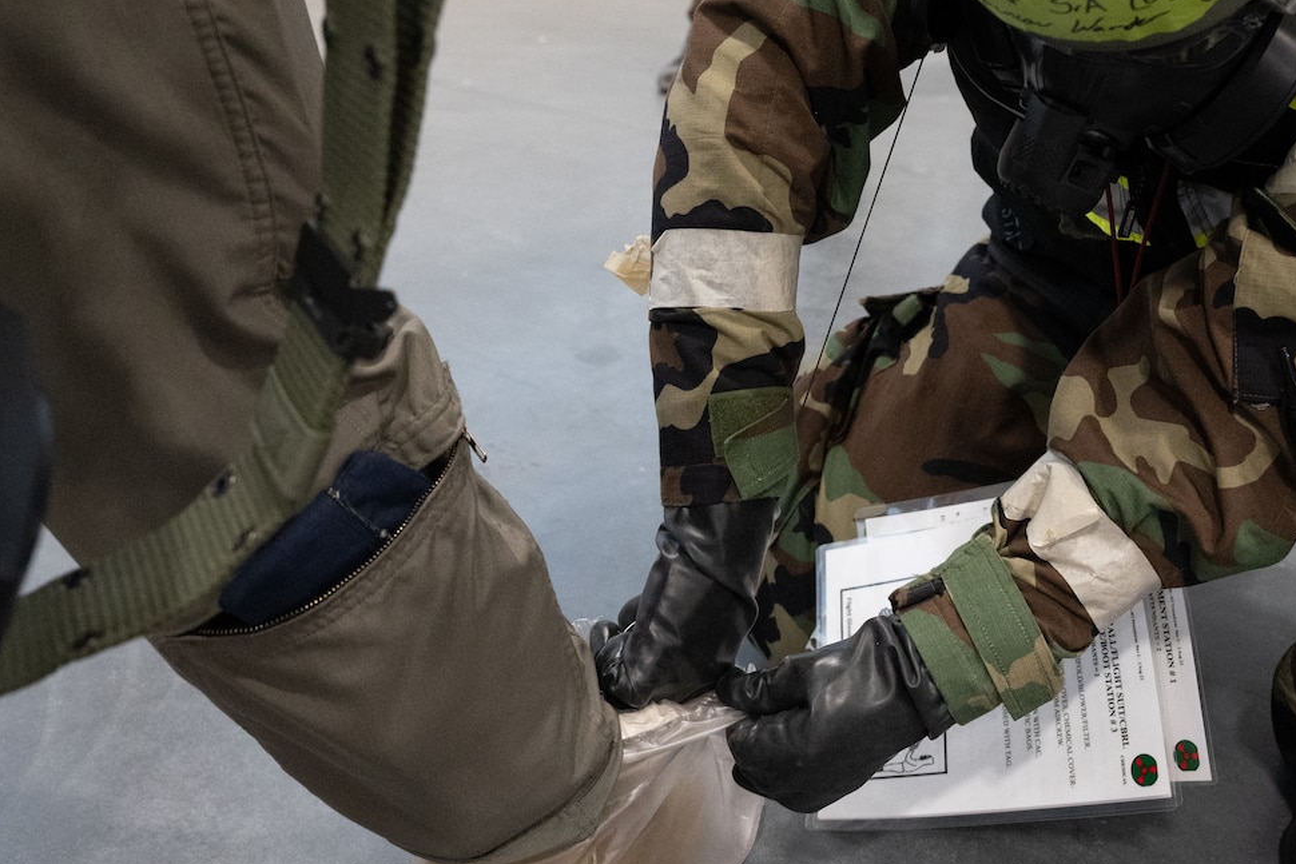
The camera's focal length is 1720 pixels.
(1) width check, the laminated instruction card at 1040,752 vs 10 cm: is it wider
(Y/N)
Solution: Y.
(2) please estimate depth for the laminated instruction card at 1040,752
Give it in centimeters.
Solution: 92.3
